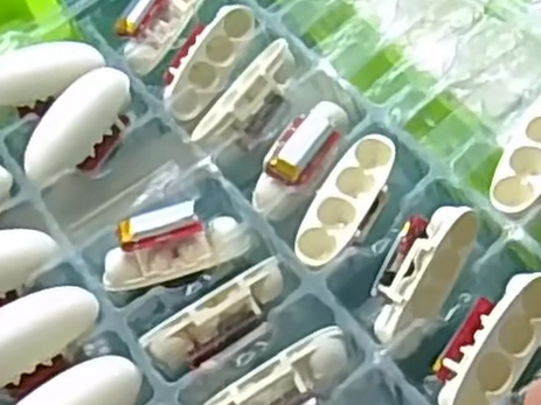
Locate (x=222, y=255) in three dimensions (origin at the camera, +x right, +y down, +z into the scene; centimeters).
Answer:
(-2.0, 2.3, 36.8)

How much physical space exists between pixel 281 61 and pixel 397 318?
14.7cm

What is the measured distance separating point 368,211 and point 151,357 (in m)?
0.106

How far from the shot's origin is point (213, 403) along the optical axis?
329mm

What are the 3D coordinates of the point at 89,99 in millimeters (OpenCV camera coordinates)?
(-87, -50, 419)

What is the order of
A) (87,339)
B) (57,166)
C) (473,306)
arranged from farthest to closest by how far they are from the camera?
(57,166)
(87,339)
(473,306)

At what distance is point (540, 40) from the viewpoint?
1.413ft

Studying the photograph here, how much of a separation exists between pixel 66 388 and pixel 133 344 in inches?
1.19

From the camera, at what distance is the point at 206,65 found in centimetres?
44.0

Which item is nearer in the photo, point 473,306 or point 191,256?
point 473,306

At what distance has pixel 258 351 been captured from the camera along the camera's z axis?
0.341 m

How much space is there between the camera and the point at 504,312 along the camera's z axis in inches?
11.86

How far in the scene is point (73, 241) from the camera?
388 millimetres

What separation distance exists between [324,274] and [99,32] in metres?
0.210

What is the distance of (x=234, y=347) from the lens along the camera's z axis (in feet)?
1.121

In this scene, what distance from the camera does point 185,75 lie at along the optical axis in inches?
16.80

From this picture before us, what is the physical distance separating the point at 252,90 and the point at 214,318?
4.54 inches

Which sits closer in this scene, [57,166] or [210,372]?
[210,372]

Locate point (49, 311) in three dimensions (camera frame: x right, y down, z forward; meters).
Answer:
(-0.088, 0.044, 0.351)

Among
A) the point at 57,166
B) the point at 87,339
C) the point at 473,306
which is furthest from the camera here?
the point at 57,166

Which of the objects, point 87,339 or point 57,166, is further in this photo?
point 57,166

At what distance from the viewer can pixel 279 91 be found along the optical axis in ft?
1.325

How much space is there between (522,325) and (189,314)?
13.1 cm
